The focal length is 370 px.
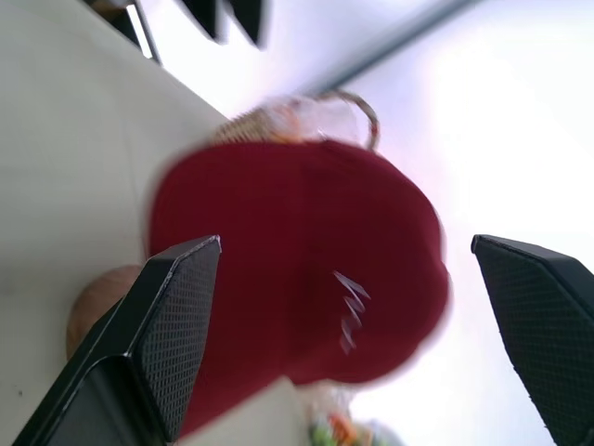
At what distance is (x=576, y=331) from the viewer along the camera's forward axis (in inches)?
2.51

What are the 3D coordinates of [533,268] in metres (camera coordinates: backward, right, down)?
(-0.077, 0.051, 0.010)

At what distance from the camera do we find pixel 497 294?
92 millimetres

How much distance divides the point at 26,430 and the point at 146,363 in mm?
18

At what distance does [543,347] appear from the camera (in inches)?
2.84

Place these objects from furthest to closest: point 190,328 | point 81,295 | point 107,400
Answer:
1. point 81,295
2. point 190,328
3. point 107,400

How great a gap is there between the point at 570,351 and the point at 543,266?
17 mm

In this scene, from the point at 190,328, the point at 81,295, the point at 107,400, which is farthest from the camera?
the point at 81,295

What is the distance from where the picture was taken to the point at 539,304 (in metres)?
0.074

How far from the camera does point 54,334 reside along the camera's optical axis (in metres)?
0.227

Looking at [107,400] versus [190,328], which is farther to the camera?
[190,328]

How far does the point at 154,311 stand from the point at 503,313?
3.16 inches

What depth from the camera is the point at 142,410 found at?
2.46 inches

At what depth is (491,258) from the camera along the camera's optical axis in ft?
0.315

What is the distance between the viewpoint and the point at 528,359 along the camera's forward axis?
0.077m

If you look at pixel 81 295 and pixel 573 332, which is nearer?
pixel 573 332

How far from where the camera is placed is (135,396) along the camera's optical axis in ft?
0.198

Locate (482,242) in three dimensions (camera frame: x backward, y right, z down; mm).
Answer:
(-102, 53, 6)

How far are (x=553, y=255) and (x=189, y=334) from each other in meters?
0.079

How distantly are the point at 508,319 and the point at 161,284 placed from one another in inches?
3.12

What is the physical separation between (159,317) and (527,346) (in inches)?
2.98

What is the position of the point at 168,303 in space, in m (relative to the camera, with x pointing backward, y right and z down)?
(-0.067, -0.023, 0.015)
